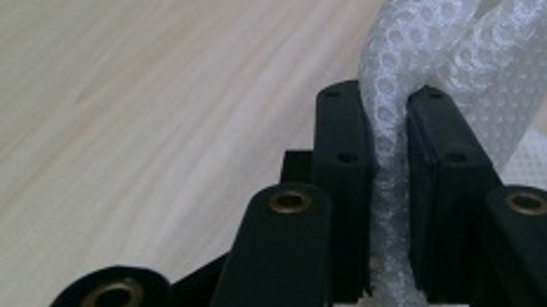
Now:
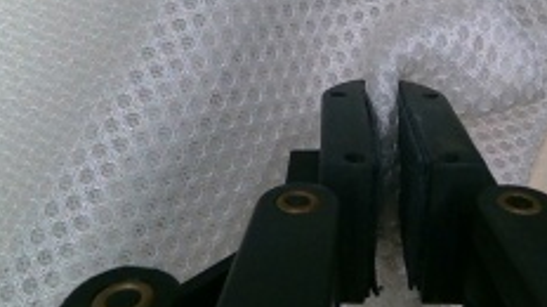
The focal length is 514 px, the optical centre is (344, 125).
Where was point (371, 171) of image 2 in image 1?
on the gripper
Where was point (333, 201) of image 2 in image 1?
on the gripper
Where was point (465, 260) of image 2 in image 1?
on the gripper
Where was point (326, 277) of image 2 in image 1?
on the gripper
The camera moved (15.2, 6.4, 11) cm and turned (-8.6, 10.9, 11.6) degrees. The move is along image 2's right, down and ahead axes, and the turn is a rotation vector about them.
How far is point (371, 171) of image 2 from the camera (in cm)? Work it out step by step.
Match in image 1: it moves with the camera, so can't triangulate
Depth ≈ 8.1 cm
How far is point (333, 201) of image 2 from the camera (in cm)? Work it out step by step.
Match in image 1: it moves with the camera, so can't triangulate
Depth ≈ 7.3 cm
